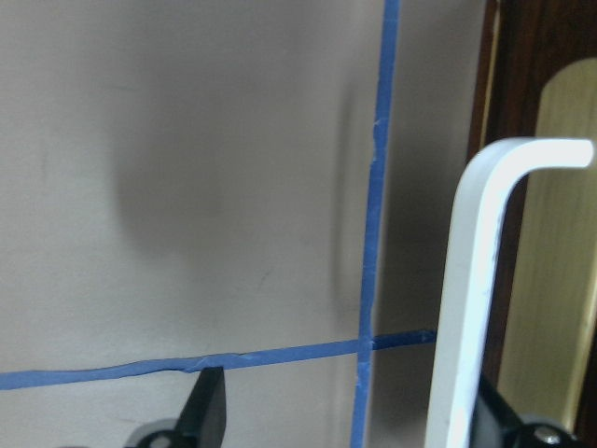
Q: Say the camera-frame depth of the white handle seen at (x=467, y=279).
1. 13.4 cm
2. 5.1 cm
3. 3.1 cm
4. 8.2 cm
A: 1
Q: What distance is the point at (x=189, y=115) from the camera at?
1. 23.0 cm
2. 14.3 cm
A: 1
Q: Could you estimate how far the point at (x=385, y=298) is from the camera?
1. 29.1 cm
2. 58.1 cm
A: 1
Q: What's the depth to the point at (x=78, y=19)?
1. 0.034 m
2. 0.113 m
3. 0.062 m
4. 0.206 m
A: 4
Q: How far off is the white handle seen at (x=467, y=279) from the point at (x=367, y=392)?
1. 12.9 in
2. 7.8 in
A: 2
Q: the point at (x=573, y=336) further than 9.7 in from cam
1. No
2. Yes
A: 1
